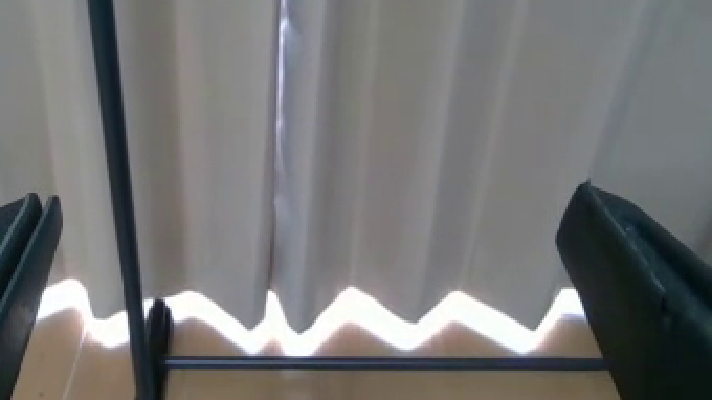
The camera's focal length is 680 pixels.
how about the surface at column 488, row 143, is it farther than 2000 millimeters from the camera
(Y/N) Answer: N
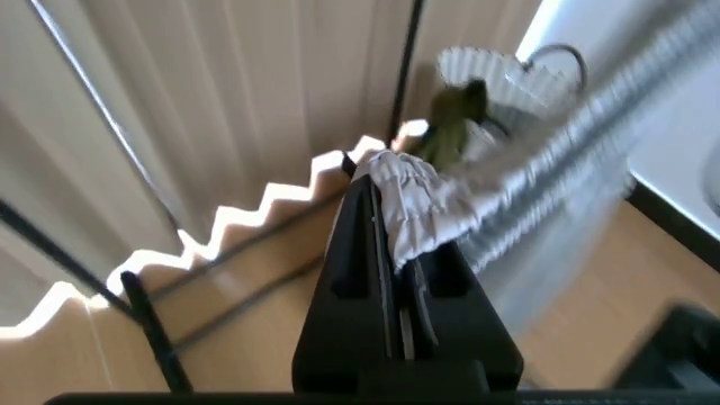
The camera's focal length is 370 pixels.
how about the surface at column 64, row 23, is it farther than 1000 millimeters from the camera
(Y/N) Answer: N
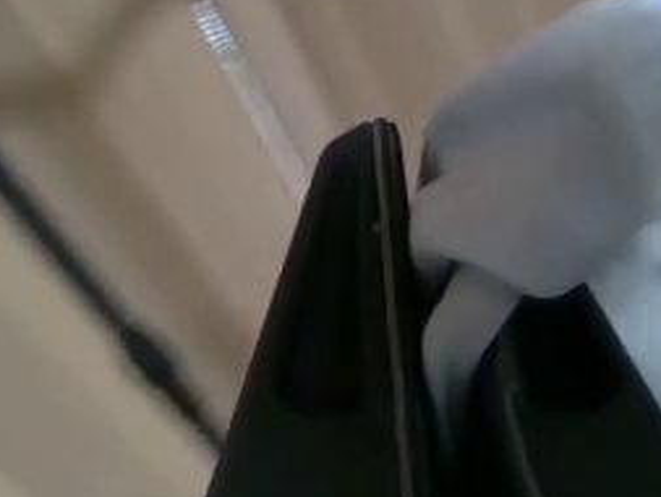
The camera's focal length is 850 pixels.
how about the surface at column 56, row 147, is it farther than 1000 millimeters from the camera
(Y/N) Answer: N
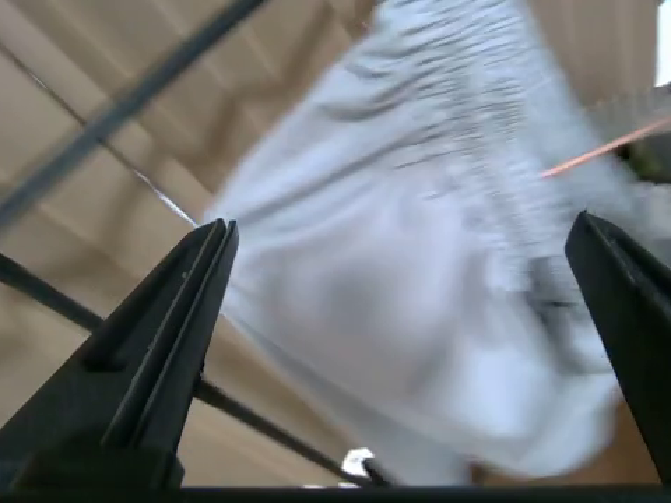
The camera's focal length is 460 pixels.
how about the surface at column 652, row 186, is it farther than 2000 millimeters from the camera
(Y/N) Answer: N
